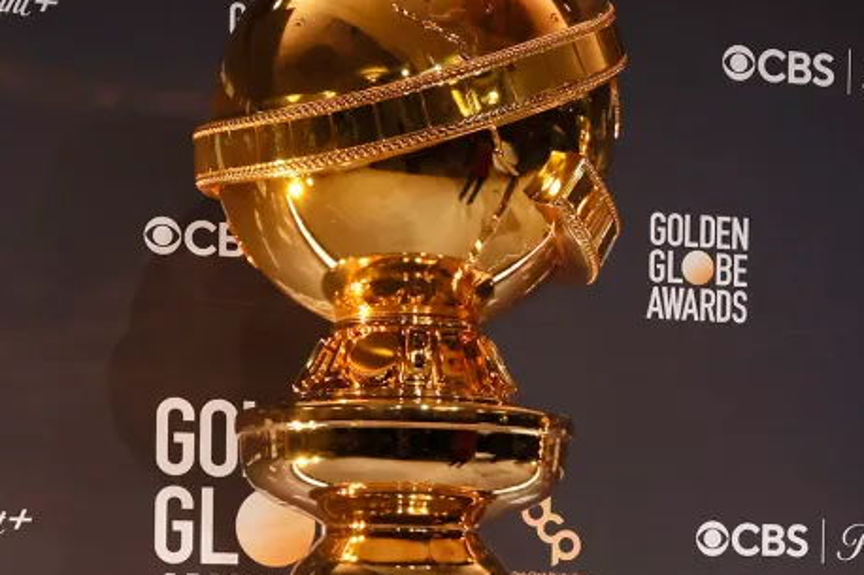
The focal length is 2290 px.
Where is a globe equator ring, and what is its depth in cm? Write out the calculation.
Pixel: (404, 138)
Endpoints: (197, 187), (623, 66)
Apparent size = √((623 − 197)² + (187 − 66)²) = 443 px
Physical size ≈ 58.9 cm
Depth = focal length × physical size ÷ apparent size = 2290 × 58.9 ÷ 443 = 304.5 cm
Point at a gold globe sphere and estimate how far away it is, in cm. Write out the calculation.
Pixel: (414, 114)
Endpoints: (199, 147), (614, 87)
Apparent size = √((614 − 199)² + (147 − 87)²) = 419 px
Physical size ≈ 56.4 cm
Depth = focal length × physical size ÷ apparent size = 2290 × 56.4 ÷ 419 = 308.2 cm
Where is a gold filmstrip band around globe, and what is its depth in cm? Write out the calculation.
Pixel: (408, 108)
Endpoints: (197, 168), (623, 51)
Apparent size = √((623 − 197)² + (168 − 51)²) = 442 px
Physical size ≈ 58.8 cm
Depth = focal length × physical size ÷ apparent size = 2290 × 58.8 ÷ 442 = 304.6 cm
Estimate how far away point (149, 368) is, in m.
3.716
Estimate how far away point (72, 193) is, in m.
3.719
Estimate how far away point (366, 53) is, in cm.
303.2
